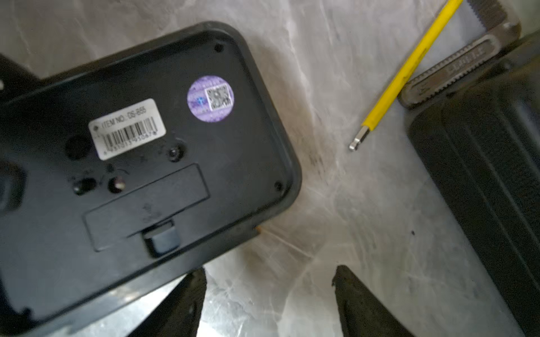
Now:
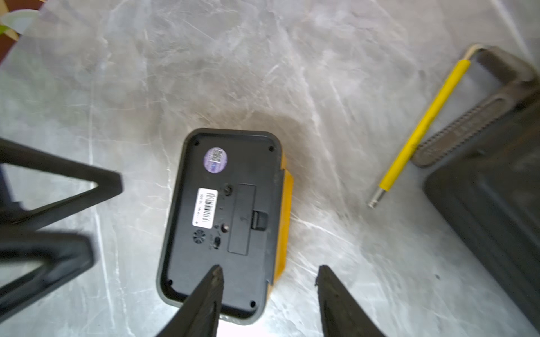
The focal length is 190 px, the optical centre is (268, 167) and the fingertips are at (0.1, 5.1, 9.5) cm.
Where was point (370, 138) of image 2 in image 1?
[356, 65]
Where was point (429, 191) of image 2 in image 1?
[414, 135]
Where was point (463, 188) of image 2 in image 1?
[483, 111]
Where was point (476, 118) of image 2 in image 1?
[466, 58]
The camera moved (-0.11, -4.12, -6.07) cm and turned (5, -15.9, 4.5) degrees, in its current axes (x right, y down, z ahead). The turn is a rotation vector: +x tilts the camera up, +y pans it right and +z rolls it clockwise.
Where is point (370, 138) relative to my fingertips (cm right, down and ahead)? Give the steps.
Match in image 1: (356, 65)
Lens distortion: small
Corrected for the turn = (356, 65) rotated by (-5, 15.9, -4.5) degrees = (415, 60)
Disparity in y = 60 − 138 = -78 px
Pixels from centre = 60 − 167 = -107 px
Depth = (focal length × move down − pixels from centre × move ahead) ÷ disparity = (190 × (-4.12) − (-107) × (-6.07)) ÷ (-78) = (-782.8 − 649.49) ÷ (-78) = -1432.29 ÷ (-78) = 18.4 cm
Right of the camera = (x − centre x) × depth ÷ focal length = (370 − 268) × 18.4 ÷ 190 = 9.9 cm
Down from the camera = (y − centre y) × depth ÷ focal length = (138 − 167) × 18.4 ÷ 190 = -2.8 cm
From the fingertips = (right, down, depth) − fingertips = (9.9, -2.8, 18.4) − (0.1, 5.1, 9.5) = (9.8, -7.9, 8.9) cm
Between the fingers? no
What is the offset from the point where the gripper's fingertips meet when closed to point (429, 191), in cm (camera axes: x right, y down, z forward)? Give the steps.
Match in image 1: (414, 135)
Lens distortion: small
Corrected for the turn = (414, 135) rotated by (-5, 15.9, -4.5) degrees = (516, 127)
Disparity in x = 516 − 429 = 87 px
Pixels from centre = 516 − 268 = 248 px
Depth = (focal length × move right − pixels from centre × move ahead) ÷ disparity = (190 × (-0.11) − 248 × (-6.07)) ÷ 87 = (-20.9 − (-1505.36)) ÷ 87 = 1484.46 ÷ 87 = 17.1 cm
Right of the camera ≈ 14.5 cm
Down from the camera ≈ 2.0 cm
From the fingertips = (right, down, depth) − fingertips = (14.5, 2.0, 17.1) − (0.1, 5.1, 9.5) = (14.4, -3.1, 7.6) cm
Between the fingers? no
